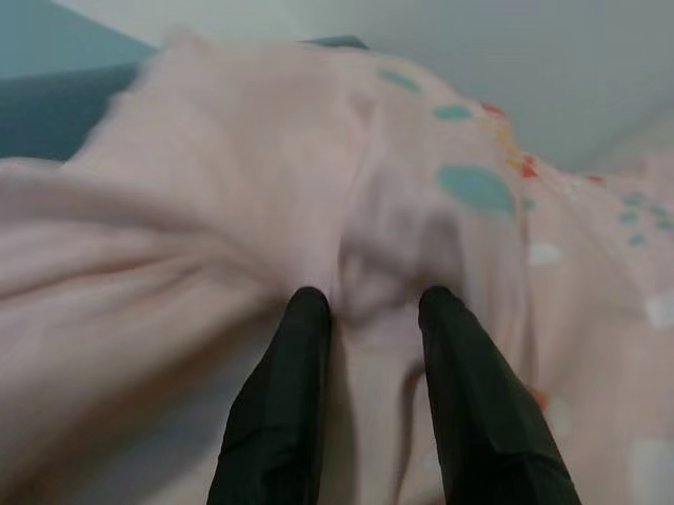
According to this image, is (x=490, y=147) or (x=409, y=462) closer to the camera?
(x=409, y=462)

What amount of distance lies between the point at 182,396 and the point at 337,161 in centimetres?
7.1

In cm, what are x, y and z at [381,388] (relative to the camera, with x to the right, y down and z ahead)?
(0.9, 3.0, 9.7)

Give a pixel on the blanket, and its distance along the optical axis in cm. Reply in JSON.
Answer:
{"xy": [442, 189], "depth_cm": 10.4}

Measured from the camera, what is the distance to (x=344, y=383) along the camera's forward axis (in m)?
0.098

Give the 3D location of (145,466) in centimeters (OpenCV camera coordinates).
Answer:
(-3.6, 4.0, 8.0)

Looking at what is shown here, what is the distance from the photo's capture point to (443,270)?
0.103 m

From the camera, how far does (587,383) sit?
11.4 centimetres

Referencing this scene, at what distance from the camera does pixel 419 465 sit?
0.289 feet

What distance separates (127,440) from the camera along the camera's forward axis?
0.268 feet

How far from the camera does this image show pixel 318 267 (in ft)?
0.352

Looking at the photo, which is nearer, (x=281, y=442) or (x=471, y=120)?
(x=281, y=442)

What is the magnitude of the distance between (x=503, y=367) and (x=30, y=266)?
0.093 meters

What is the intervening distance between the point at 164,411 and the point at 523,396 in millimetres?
67

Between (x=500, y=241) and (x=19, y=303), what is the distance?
0.104m

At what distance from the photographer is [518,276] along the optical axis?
108 mm

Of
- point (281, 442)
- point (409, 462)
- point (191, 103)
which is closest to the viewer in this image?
point (281, 442)

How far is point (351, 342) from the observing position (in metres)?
0.104
